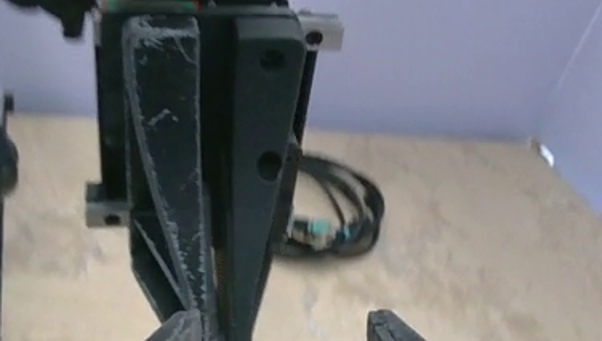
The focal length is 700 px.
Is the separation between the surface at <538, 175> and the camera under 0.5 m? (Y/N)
N

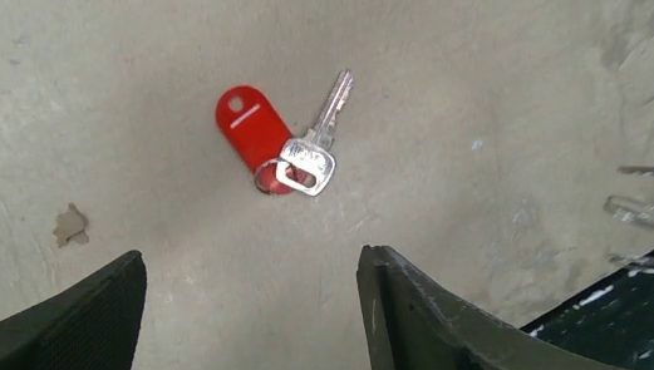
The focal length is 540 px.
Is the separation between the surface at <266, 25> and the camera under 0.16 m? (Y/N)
N

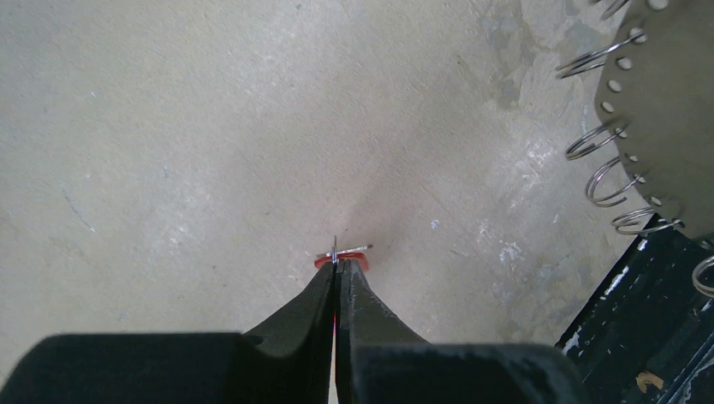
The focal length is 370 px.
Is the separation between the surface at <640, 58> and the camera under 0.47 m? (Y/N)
Y

